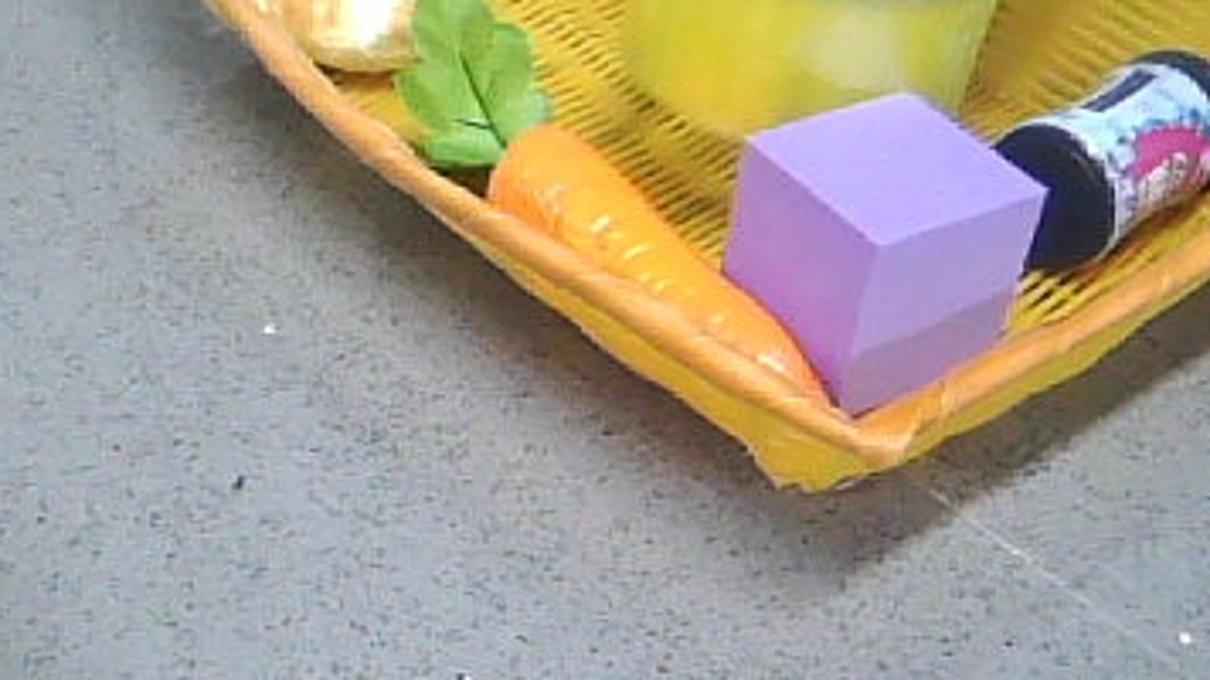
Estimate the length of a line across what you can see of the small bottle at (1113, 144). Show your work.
Actual size ≈ 3.9 cm
Endpoints: (1089, 101), (1152, 214)
Size in pixels = √((1152 - 1089)² + (214 - 101)²) = 129 px
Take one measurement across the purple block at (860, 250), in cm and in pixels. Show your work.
Actual size ≈ 7.3 cm
Endpoints: (781, 319), (984, 143)
Size in pixels = √((984 - 781)² + (319 - 143)²) = 269 px
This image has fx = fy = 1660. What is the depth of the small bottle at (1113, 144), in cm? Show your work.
Distance from the camera = focal length · actual size / size in pixels = 1660 · 3.9 / 129 = 50.2 cm
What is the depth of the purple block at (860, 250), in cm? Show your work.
Distance from the camera = focal length · actual size / size in pixels = 1660 · 7.3 / 269 = 45.0 cm
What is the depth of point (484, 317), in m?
0.51
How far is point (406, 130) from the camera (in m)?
0.53
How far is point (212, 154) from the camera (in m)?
0.57
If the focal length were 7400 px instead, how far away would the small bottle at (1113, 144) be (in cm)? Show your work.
Distance from the camera = focal length · actual size / size in pixels = 7400 · 3.9 / 129 = 223.7 cm
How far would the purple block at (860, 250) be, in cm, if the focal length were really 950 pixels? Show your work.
Distance from the camera = focal length · actual size / size in pixels = 950 · 7.3 / 269 = 25.8 cm
